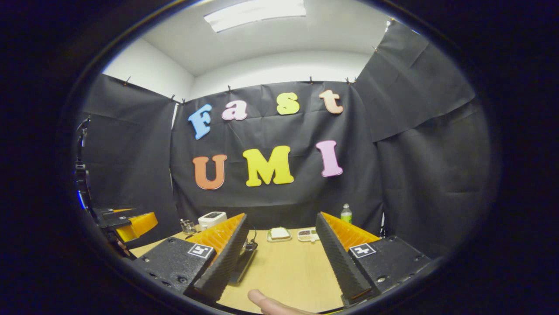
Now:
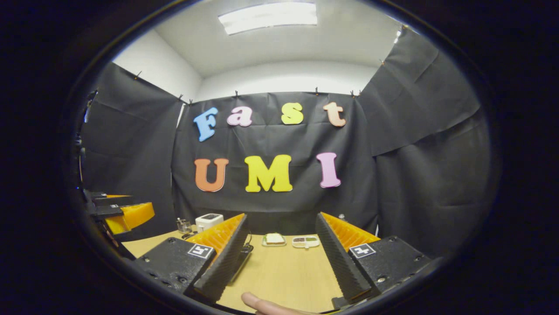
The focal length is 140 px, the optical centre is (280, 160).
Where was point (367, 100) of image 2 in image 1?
[364, 86]
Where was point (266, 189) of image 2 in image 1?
[267, 182]
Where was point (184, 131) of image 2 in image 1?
[180, 131]
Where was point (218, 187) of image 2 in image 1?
[218, 183]
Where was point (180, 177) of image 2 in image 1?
[180, 177]
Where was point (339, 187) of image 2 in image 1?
[342, 176]
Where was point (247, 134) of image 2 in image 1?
[244, 128]
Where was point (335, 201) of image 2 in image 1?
[338, 191]
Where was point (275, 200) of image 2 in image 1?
[278, 193]
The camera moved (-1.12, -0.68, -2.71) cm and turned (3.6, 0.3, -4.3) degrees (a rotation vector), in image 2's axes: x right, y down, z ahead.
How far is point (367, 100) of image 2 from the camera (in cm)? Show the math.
Same point in image 1: (364, 86)
Lens distortion: too large to triangulate
Depth ≈ 108.3 cm
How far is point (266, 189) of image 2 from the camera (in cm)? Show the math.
Same point in image 1: (267, 182)
Lens distortion: small
With the camera's turn undone = (267, 182) rotated by (-3.6, -0.3, 4.3) degrees = (264, 190)
Disparity in x = 264 − 266 = -2 px, too small to triangulate
Depth ≈ 105.1 cm
